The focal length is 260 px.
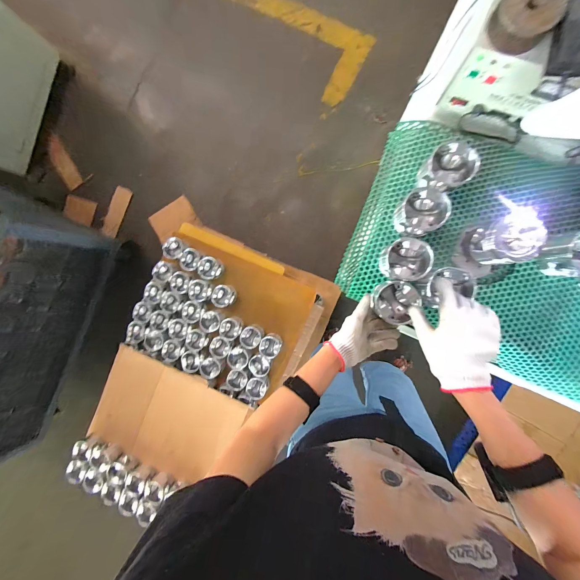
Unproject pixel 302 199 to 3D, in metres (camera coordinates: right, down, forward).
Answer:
(0.064, -0.455, 1.315)

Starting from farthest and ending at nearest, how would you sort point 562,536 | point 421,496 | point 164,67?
1. point 164,67
2. point 562,536
3. point 421,496

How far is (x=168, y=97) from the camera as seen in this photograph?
1.288 m

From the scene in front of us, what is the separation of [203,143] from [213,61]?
0.375 metres

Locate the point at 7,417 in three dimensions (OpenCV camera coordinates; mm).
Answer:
(-1141, 514, 1062)

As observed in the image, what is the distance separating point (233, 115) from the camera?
146.4 centimetres

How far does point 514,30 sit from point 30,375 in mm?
1706

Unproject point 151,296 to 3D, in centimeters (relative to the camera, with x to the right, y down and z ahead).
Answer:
(-54.7, 2.6, 103.5)

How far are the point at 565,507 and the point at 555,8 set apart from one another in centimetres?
61.5

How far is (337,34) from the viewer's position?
1204 millimetres

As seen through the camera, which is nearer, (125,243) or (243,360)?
(243,360)

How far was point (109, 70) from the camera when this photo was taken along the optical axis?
149.1 centimetres

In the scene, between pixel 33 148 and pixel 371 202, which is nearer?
pixel 371 202

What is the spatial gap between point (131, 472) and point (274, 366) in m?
0.649

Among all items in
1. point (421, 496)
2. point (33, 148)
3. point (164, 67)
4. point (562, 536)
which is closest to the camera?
point (421, 496)

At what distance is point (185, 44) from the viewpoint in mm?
1217

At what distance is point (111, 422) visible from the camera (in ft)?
3.496

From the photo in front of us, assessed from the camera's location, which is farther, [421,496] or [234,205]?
[234,205]

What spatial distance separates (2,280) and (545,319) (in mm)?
1456

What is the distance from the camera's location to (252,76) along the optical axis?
144.1 cm

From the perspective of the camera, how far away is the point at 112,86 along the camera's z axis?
1540 millimetres

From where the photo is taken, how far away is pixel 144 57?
1585 millimetres

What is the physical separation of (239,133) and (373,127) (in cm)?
76.2
